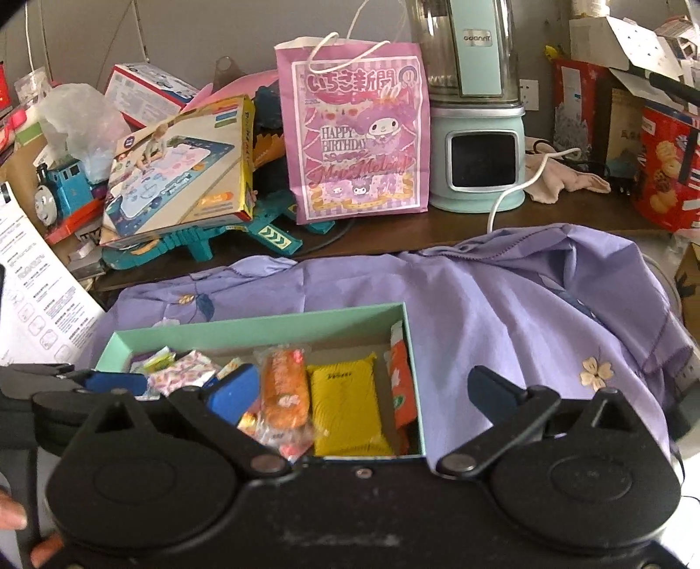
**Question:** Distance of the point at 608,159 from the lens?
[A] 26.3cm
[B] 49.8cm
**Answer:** B

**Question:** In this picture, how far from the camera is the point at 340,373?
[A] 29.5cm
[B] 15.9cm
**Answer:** A

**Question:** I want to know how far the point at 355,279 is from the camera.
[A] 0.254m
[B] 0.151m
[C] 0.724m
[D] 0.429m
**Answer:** D

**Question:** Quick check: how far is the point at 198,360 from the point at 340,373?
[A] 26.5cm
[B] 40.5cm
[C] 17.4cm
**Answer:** C

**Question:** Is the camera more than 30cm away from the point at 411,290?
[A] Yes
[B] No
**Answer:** A

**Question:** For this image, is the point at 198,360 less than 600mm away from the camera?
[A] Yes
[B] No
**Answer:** A

